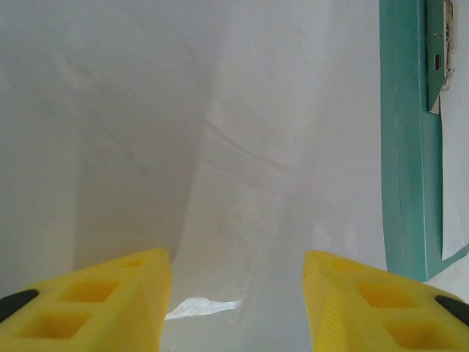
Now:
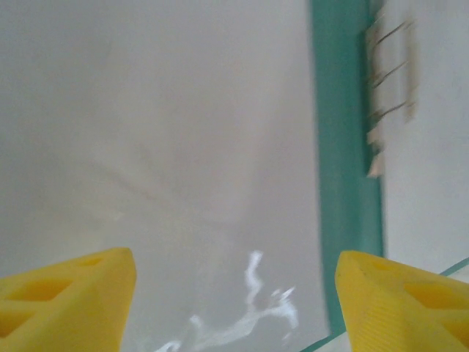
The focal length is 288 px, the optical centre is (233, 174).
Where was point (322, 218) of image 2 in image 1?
[385, 158]
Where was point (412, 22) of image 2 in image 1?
out of view
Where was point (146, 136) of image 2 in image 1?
[200, 10]
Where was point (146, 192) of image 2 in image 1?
[198, 89]
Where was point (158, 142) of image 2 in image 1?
[215, 22]
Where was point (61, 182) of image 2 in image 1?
[84, 51]
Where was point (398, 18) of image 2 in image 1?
out of view
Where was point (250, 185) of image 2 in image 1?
[316, 103]
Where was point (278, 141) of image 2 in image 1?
[346, 54]
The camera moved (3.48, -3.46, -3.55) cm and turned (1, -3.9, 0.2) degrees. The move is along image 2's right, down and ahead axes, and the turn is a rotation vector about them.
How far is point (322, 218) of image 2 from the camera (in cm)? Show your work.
In image 1: (385, 158)
Lens distortion: small
Without the rotation = (385, 158) rotated by (-1, 3.9, -0.2) degrees = (411, 162)
Parallax in x = 411 − 322 = 89 px
Pixels from centre = 411 − 233 = 178 px
Depth = (focal length × move right − pixels from centre × move ahead) ÷ parallax = (288 × 3.48 − 178 × (-3.55)) ÷ 89 = (1002.24 − (-631.9)) ÷ 89 = 1634.14 ÷ 89 = 18.4 cm
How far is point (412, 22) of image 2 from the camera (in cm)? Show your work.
In image 1: out of view, so can't triangulate
Depth ≈ 21.6 cm
